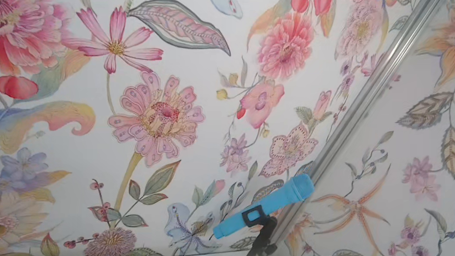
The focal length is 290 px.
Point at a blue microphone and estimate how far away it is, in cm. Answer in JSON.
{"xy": [297, 188], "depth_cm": 56.8}
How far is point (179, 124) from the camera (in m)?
0.486
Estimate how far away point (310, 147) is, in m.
0.753
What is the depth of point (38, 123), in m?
0.369
